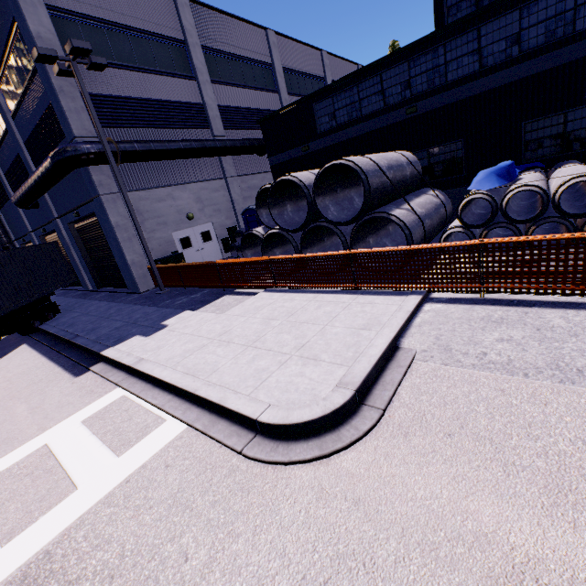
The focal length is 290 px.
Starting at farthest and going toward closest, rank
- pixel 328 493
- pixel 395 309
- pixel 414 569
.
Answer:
pixel 395 309
pixel 328 493
pixel 414 569

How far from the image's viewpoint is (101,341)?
363 inches

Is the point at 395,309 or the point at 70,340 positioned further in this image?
the point at 70,340

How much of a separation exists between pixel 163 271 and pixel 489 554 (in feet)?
49.6

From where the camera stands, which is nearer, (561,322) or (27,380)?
(561,322)

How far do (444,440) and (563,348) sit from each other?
2535mm

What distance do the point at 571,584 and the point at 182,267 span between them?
13704mm

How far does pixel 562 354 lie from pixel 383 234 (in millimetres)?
8009

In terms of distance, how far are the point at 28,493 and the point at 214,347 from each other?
3658 mm

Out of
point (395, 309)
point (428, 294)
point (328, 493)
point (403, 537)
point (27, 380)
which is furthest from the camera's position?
point (27, 380)

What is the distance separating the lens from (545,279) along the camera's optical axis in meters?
5.63

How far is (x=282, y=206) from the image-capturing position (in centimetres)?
1175

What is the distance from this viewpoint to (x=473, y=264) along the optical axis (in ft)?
20.6

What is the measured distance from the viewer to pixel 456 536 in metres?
2.61

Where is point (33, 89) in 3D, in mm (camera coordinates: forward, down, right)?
(14203, -9876, -12583)

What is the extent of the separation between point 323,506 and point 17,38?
71.1 feet

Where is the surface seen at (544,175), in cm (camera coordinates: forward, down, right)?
(1057, -424, 907)

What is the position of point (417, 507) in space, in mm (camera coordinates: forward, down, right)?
(2902, 2127, 1229)

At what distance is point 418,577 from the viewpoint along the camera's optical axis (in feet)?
7.91

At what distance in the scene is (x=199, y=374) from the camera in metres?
5.84

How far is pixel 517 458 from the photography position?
312 centimetres

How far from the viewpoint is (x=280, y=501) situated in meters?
3.29

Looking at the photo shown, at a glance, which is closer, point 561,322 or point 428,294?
point 561,322
